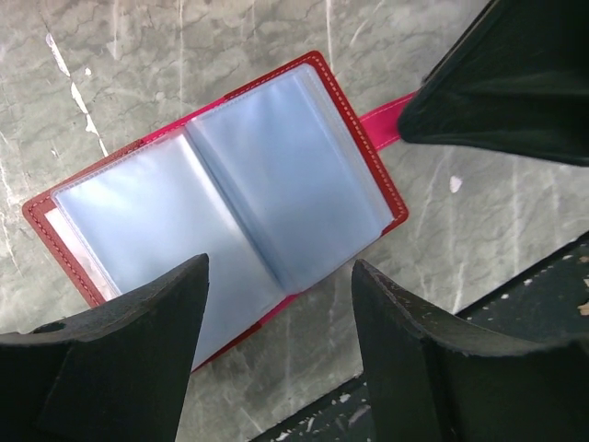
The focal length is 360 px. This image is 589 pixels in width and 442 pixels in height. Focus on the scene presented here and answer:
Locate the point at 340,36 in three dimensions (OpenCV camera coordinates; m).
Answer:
(0.025, -0.102, 0.195)

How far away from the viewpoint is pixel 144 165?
157 millimetres

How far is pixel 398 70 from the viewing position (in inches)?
8.08

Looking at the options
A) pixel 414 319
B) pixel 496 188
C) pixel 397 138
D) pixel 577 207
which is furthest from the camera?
pixel 577 207

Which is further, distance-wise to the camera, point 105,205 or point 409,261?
point 409,261

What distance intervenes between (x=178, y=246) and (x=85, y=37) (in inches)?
4.03

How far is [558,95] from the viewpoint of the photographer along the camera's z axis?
0.12m

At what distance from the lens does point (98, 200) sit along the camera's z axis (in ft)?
0.49

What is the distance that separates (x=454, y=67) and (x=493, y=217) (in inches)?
4.99

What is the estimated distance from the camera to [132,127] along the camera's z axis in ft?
0.54

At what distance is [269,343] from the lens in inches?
7.28

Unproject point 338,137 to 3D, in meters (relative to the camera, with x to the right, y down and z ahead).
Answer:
(0.023, -0.044, 0.186)

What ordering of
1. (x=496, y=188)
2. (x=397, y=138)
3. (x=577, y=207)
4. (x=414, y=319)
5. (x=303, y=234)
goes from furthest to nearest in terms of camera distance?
1. (x=577, y=207)
2. (x=496, y=188)
3. (x=397, y=138)
4. (x=303, y=234)
5. (x=414, y=319)

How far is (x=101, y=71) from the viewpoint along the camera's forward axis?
0.16 metres

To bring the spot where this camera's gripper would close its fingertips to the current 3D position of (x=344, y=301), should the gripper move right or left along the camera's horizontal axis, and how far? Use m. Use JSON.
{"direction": "right", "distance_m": 0.034}

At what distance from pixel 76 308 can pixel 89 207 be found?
48 mm

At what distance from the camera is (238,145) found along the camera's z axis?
0.17m

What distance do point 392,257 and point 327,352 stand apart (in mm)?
64

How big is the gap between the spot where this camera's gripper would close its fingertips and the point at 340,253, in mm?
45

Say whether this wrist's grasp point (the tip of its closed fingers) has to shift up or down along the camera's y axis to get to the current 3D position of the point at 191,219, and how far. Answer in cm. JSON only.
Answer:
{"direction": "up", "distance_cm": 1.9}

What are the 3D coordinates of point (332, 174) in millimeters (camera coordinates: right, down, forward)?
(20, -25, 183)

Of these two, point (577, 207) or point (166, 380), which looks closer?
point (166, 380)

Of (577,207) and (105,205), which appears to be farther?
(577,207)

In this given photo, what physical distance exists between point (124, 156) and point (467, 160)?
191 mm

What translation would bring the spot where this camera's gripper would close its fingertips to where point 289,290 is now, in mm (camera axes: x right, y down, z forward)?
(4, 15, 25)

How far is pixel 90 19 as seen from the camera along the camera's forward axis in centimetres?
16.0
